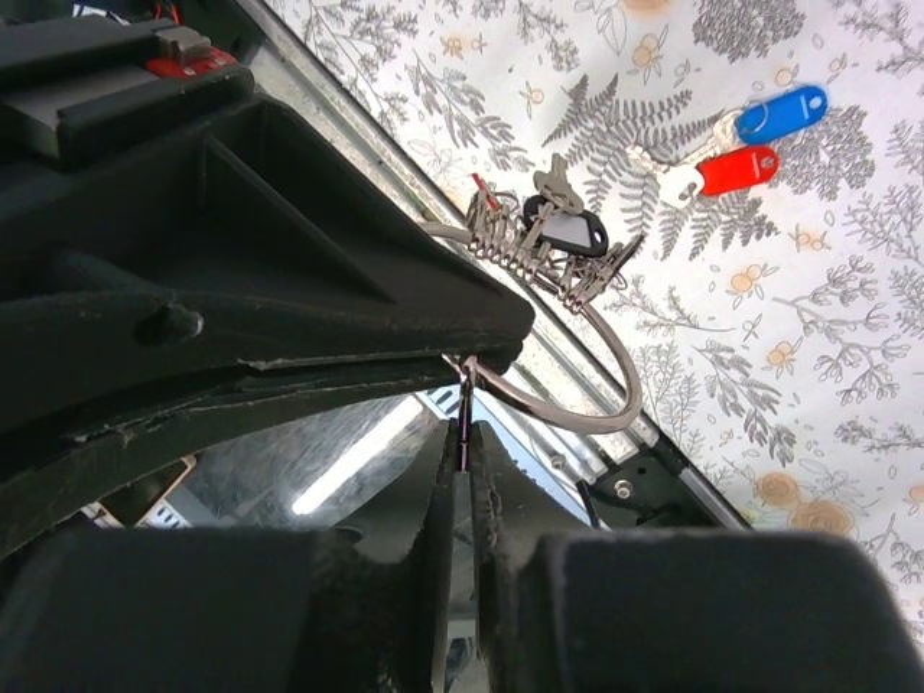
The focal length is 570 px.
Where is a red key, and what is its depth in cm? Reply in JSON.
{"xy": [748, 166], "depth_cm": 33.3}
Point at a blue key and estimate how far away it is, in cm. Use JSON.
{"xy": [794, 111], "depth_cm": 32.0}
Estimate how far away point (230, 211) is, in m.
0.116
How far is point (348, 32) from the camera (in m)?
0.385
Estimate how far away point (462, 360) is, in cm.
13.1
